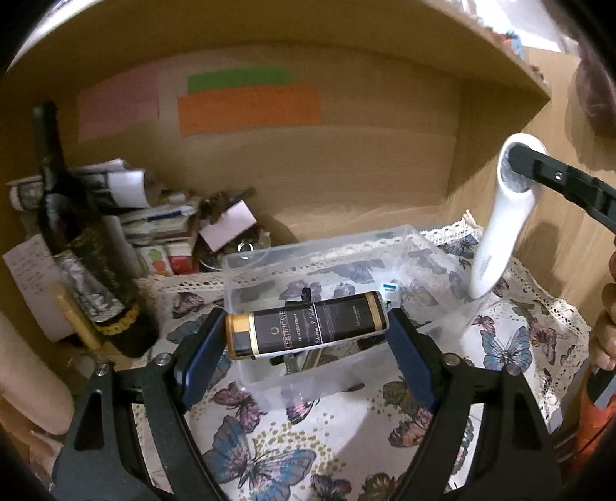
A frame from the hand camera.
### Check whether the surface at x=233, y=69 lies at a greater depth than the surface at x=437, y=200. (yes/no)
No

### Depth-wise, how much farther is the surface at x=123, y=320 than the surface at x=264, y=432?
2.6 centimeters

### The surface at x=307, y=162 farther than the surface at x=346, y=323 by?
24.5 centimeters

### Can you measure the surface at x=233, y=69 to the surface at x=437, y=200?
47.5 centimeters

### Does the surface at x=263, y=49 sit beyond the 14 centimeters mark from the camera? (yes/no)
Yes

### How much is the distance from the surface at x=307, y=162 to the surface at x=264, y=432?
35.3 centimeters

